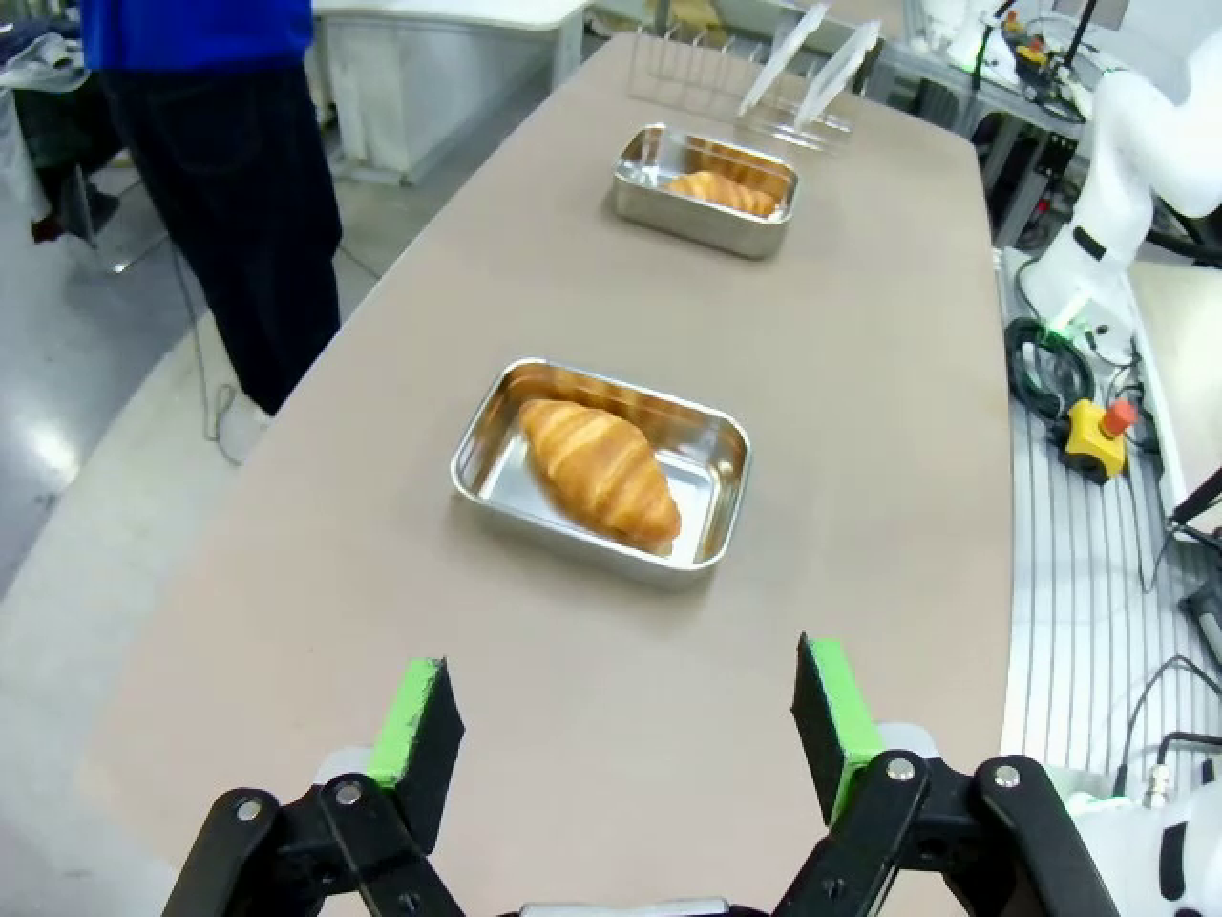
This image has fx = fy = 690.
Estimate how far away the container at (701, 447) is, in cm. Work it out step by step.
Real size ≈ 12.4 cm
Edges: (574, 552), (629, 385)
Size in pixels = sqrt((629 - 574)^2 + (552 - 385)^2) = 176 px
Distance = focal length * real size / size in pixels = 690 * 12.4 / 176 = 48.6 cm
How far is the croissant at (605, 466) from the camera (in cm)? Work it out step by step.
Real size ≈ 7.1 cm
Edges: (559, 497), (646, 441)
Size in pixels = sqrt((646 - 559)^2 + (497 - 441)^2) = 103 px
Distance = focal length * real size / size in pixels = 690 * 7.1 / 103 = 47.6 cm
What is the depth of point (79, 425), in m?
1.516
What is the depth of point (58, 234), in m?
1.765
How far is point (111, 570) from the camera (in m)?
1.322
